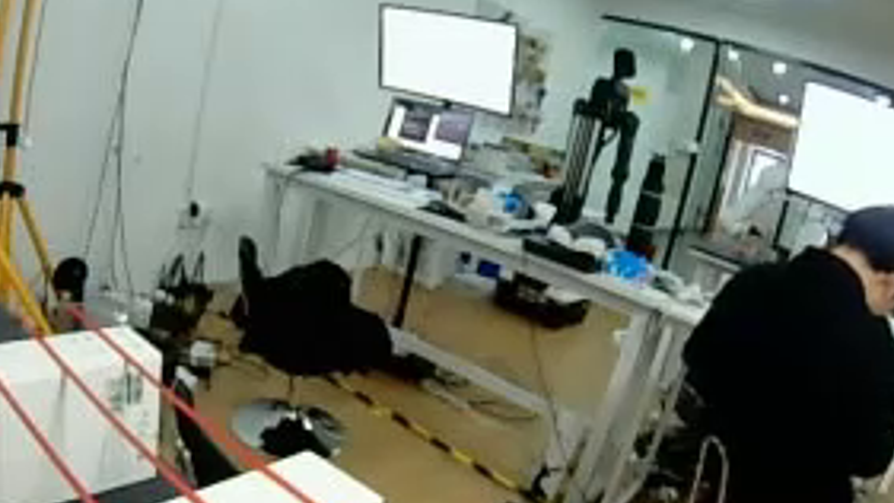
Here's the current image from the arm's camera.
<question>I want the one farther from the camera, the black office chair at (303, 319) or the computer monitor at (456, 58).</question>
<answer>The computer monitor.</answer>
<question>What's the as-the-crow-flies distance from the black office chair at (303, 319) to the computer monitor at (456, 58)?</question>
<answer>~119.7 cm.</answer>
